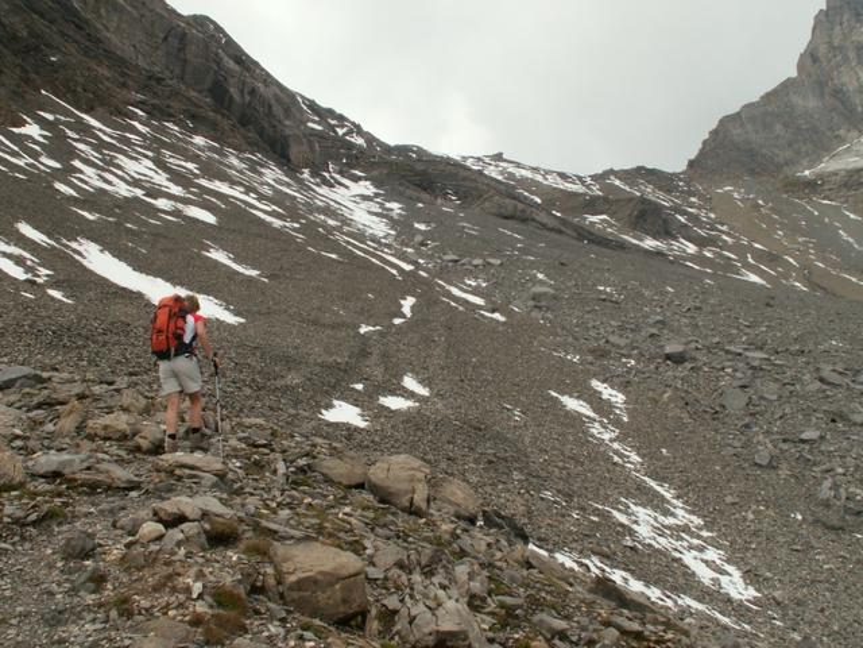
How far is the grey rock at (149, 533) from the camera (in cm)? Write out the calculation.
Edges: (136, 532), (166, 532)
Real size ≈ 32.5 cm
Size in the image = 166 - 136 = 30 px
Focal length ≈ 620 px
Distance from the camera = focal length · real size / size in the image = 620 · 32.5 / 30 = 671.7 cm
